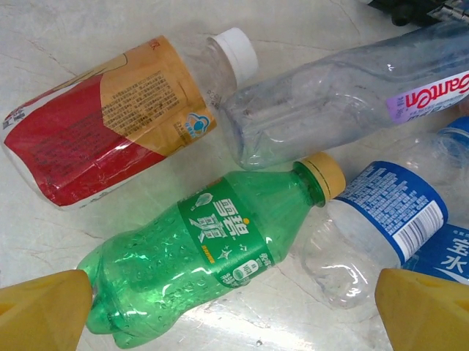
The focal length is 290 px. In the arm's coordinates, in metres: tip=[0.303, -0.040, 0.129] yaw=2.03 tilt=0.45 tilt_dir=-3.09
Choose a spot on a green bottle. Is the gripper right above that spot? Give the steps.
Green bottle: pixel (198, 256)
Spot straight below the gripper: (212, 242)
Gap right in the image ~ -0.007 m
Gap up in the image ~ -0.008 m
Image right, in the arm's axes = (cos(yaw), sin(yaw)) = (cos(2.03), sin(2.03)) = (-0.443, 0.896)
Image up, in the arm's axes = (-sin(yaw), cos(yaw)) = (-0.896, -0.443)
Move = gap right * image right + gap up * image up = -0.007 * (-0.443, 0.896) + (-0.008) * (-0.896, -0.443) = (0.010, -0.003) m
New position = tip + move = (0.303, -0.040) + (0.010, -0.003) = (0.313, -0.043) m
Length of the move = sqrt(0.010**2 + (-0.003)**2) = 0.010 m
Lined up (within 0.02 m)? 0.010 < 0.02, so yes
